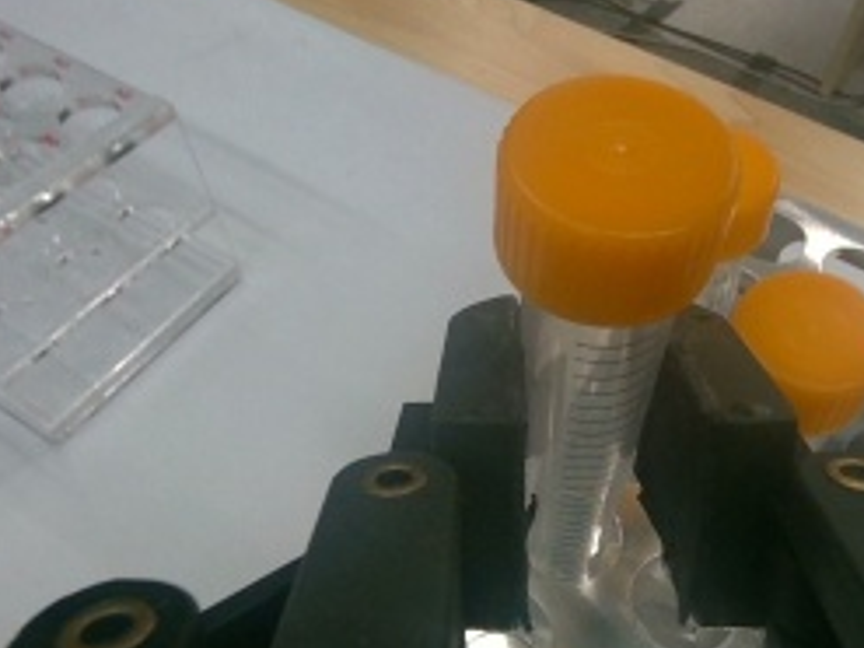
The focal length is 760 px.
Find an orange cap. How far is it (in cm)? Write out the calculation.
Position in the image: (809, 324)
Opposite edges: (778, 274), (863, 407)
Apparent size = sqrt((863 - 778)^2 + (407 - 274)^2) = 158 px
Real size: about 2.1 cm
Distance = focal length * real size / apparent size = 760 * 2.1 / 158 = 10.1 cm
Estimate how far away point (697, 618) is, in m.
0.083
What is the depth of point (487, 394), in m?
0.080
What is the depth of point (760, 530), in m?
0.079
